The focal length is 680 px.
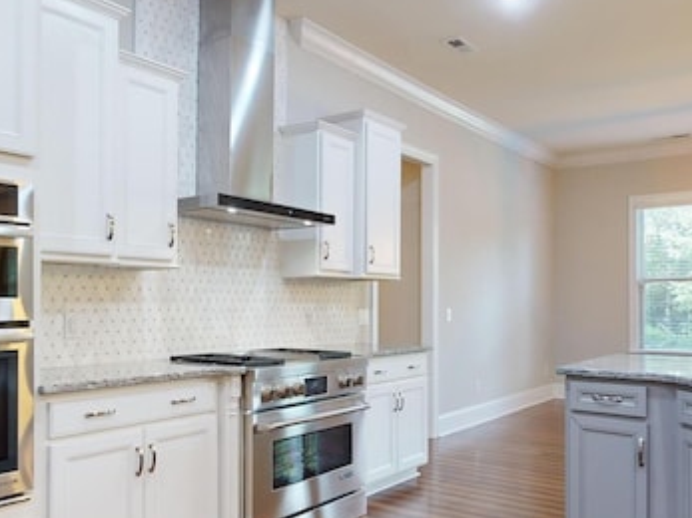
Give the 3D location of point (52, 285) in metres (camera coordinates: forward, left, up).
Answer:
(3.10, 1.33, -0.13)

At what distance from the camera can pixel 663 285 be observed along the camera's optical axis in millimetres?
7703

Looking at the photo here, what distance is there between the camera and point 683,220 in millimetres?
7634

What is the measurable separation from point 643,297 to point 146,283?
6231 mm

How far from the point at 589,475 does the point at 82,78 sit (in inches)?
111

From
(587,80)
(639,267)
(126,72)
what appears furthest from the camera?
(639,267)

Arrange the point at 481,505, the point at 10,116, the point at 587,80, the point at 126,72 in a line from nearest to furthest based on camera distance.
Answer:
1. the point at 10,116
2. the point at 126,72
3. the point at 481,505
4. the point at 587,80

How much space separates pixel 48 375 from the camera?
2.71m

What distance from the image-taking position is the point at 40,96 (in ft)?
8.33

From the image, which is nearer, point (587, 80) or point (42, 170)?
point (42, 170)

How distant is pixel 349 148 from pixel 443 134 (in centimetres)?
205

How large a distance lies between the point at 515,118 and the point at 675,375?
444 cm

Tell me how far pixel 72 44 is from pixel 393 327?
13.5ft

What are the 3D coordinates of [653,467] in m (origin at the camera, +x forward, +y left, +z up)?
(2.82, -1.31, -0.89)

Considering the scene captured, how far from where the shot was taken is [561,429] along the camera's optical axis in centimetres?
619

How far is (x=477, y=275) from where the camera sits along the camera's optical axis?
6.73 m

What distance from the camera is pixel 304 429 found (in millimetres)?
3458

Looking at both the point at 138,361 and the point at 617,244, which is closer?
the point at 138,361

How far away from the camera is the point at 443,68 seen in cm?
534

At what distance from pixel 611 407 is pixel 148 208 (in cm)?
229

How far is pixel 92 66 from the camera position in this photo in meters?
2.94

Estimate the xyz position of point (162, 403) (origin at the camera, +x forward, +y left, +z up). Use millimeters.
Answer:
(2861, 776, -615)

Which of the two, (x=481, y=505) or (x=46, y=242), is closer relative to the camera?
(x=46, y=242)
